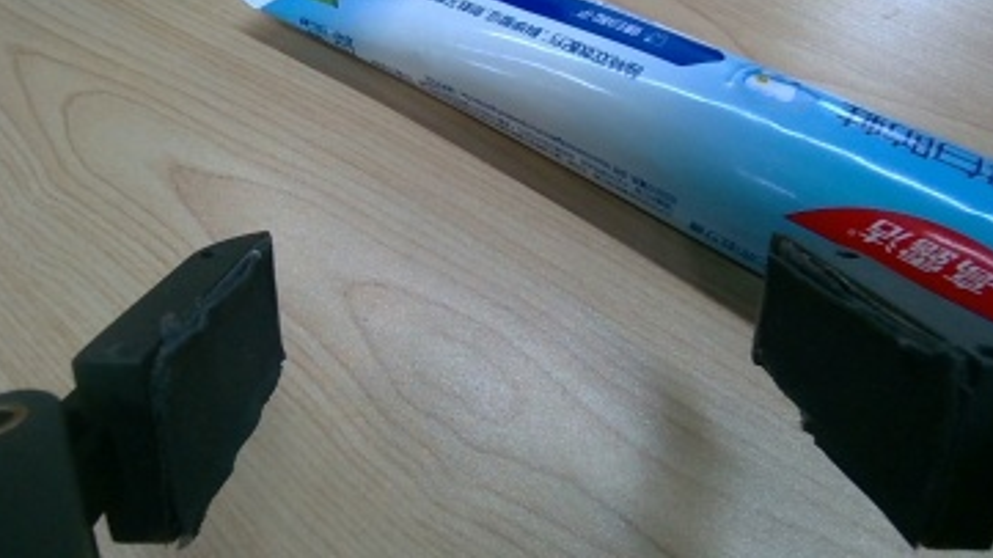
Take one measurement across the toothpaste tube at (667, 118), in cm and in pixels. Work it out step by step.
Actual size ~ 3.5 cm
Opposite edges: (634, 200), (698, 43)
Size in pixels = sqrt((698 - 634)**2 + (200 - 43)**2) = 170 px
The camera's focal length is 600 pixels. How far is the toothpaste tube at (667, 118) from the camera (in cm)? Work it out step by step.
Depth = focal length * actual size / size in pixels = 600 * 3.5 / 170 = 12.4 cm
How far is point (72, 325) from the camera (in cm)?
12.7
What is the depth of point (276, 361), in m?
0.091
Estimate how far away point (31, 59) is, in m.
0.170
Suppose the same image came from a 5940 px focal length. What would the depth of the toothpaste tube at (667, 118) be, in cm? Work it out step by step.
Depth = focal length * actual size / size in pixels = 5940 * 3.5 / 170 = 122.3 cm
